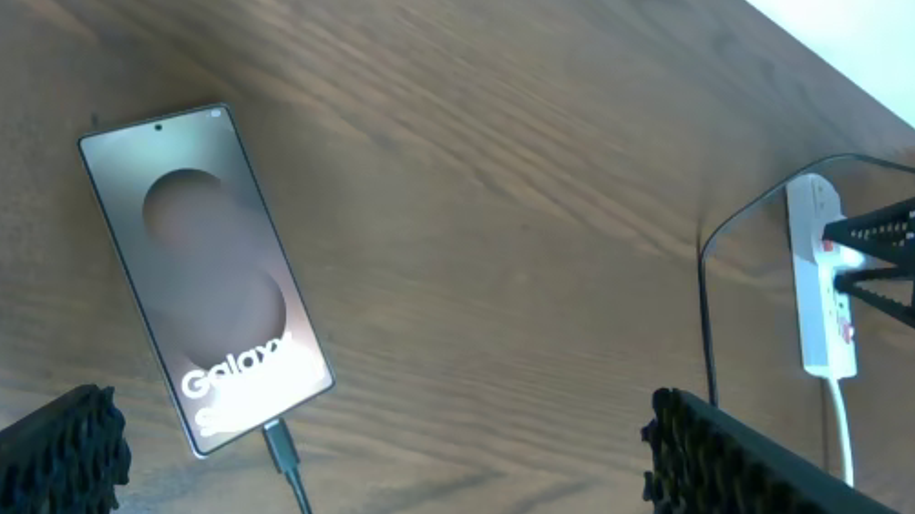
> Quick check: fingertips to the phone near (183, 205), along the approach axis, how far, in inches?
7.6 inches
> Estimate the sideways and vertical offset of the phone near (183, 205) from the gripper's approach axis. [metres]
left: 0.107 metres, then down: 0.053 metres
